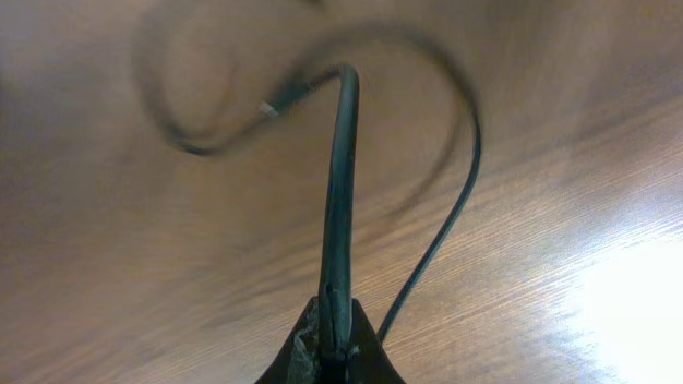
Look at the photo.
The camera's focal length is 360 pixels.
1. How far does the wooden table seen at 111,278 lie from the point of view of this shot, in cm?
about 29.7 centimetres
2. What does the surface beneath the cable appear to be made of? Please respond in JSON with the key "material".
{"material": "wood"}
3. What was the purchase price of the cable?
The price of the cable cannot be determined from the photo.
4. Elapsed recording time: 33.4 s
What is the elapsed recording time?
33.4 s
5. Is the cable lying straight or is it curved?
The cable is curved, bending into loops.
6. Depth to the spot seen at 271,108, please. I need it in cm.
about 29.7 centimetres
